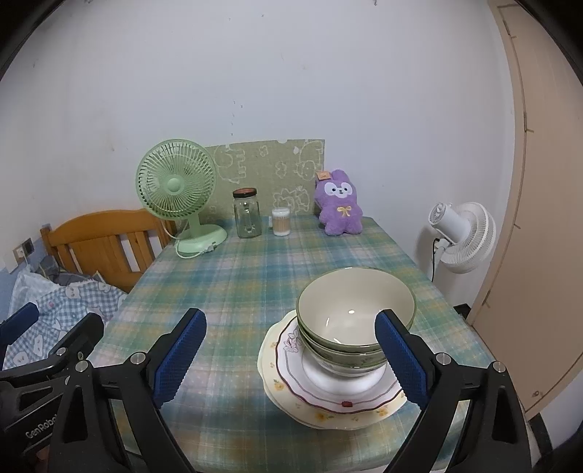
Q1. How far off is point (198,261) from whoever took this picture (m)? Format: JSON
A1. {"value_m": 0.56}

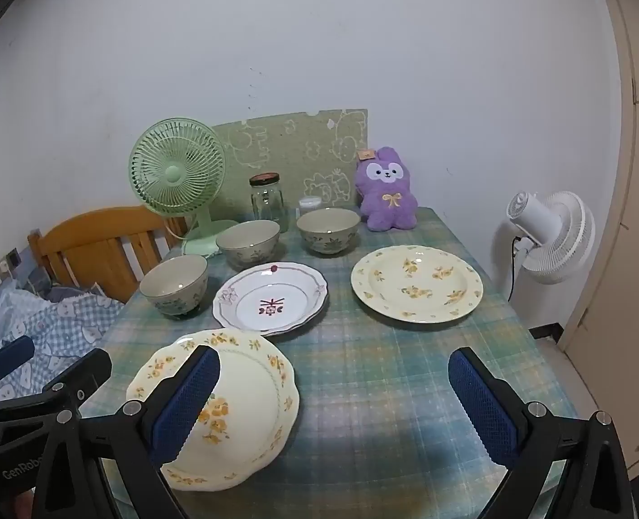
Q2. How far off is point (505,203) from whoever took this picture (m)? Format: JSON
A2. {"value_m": 0.73}

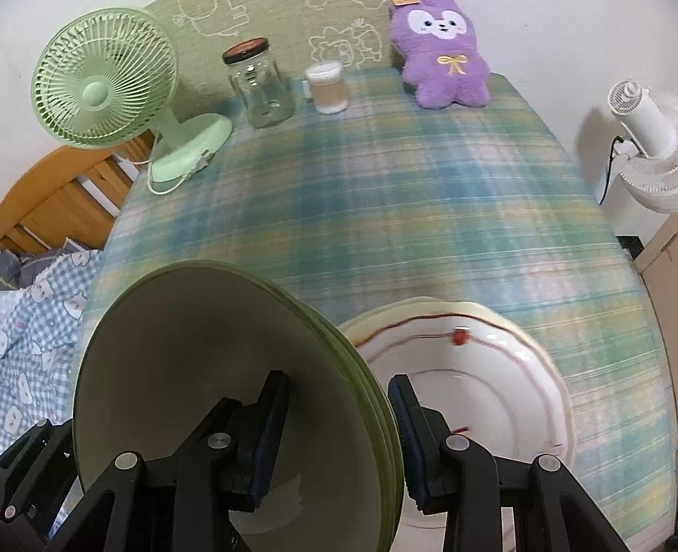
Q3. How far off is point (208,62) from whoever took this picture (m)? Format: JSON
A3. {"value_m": 0.45}

